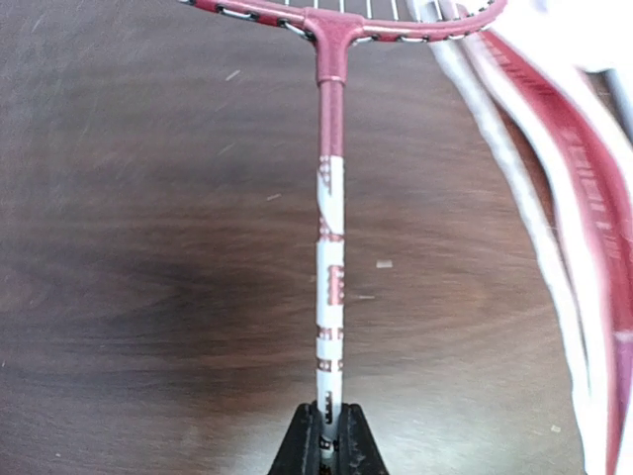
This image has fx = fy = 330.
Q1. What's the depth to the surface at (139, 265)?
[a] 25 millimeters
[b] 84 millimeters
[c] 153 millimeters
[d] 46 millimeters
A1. c

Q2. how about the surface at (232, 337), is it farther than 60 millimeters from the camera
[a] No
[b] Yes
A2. b

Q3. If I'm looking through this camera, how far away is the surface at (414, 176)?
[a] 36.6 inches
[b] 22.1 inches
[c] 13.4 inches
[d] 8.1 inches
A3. d

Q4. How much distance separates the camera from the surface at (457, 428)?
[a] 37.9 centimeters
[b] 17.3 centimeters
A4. b

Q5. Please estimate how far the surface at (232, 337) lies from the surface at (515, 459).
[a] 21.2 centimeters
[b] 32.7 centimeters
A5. a

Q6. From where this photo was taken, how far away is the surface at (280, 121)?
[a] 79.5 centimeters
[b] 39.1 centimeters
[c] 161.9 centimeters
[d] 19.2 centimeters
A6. d

